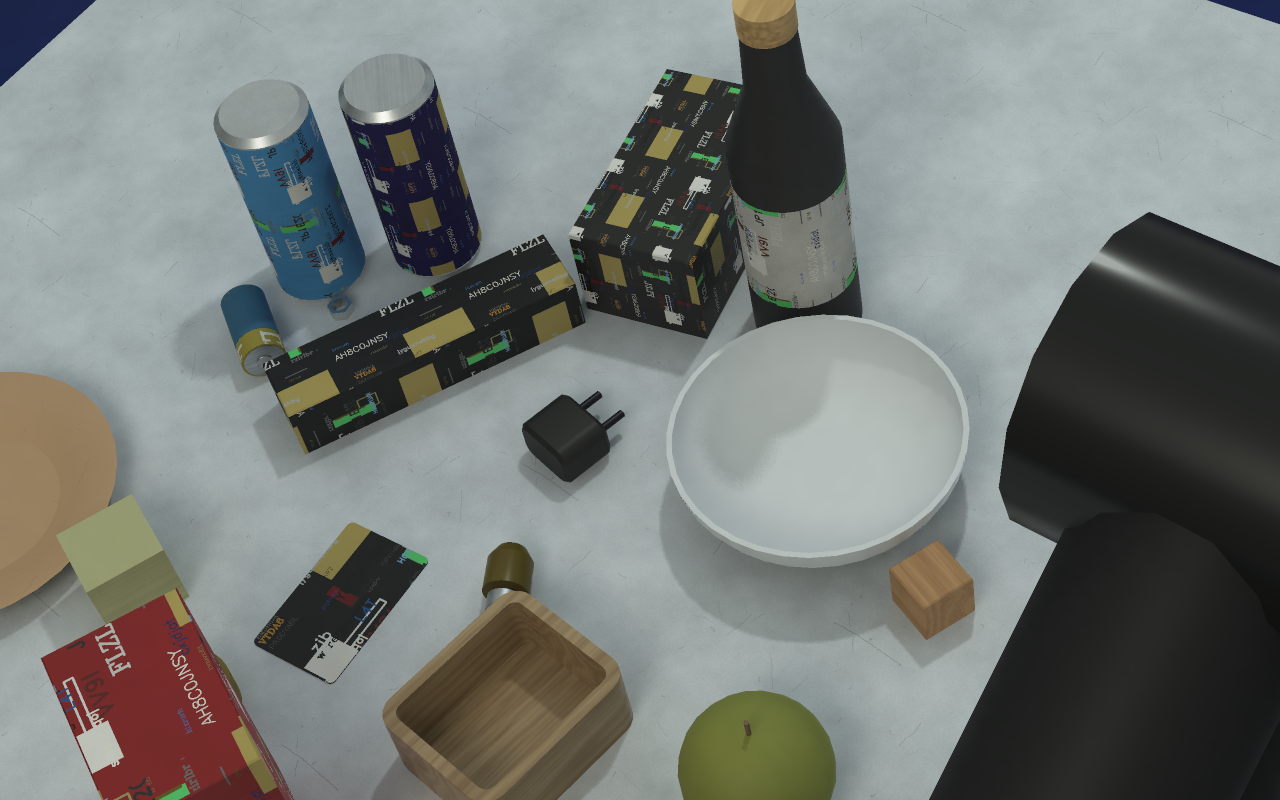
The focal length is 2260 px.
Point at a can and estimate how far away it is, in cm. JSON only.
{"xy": [411, 163], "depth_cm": 123.0}
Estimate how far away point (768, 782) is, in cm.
100.5
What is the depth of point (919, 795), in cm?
105.8
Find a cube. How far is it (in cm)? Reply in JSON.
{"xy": [932, 589], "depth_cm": 109.2}
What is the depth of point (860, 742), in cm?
107.9
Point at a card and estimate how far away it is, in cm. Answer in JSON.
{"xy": [341, 602], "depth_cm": 117.5}
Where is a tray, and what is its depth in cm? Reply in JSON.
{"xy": [509, 707], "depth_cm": 111.8}
